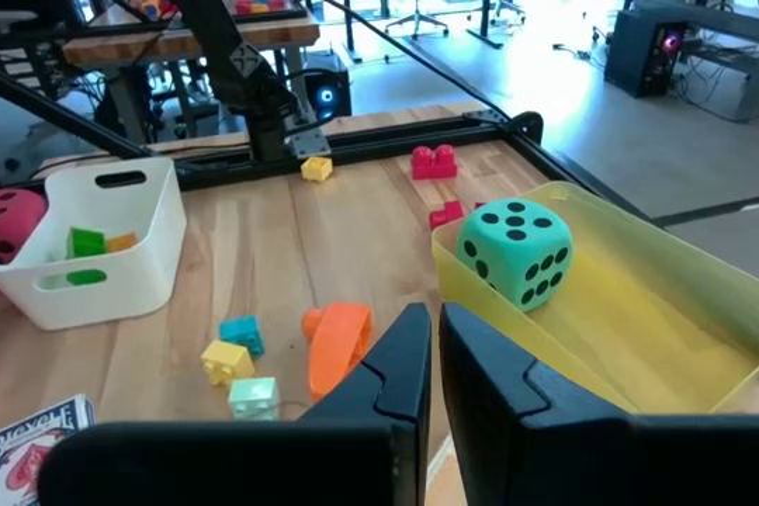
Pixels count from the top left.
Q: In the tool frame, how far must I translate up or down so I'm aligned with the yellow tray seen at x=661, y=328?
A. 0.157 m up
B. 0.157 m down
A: B
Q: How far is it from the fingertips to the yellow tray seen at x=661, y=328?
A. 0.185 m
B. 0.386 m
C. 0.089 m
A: B
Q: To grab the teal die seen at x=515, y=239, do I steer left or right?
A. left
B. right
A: B
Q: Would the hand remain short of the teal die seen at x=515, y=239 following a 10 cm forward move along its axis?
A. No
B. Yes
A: B
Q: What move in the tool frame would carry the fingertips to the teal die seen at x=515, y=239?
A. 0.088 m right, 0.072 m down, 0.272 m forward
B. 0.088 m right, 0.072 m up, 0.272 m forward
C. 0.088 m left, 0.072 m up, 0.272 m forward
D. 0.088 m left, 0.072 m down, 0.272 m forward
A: A
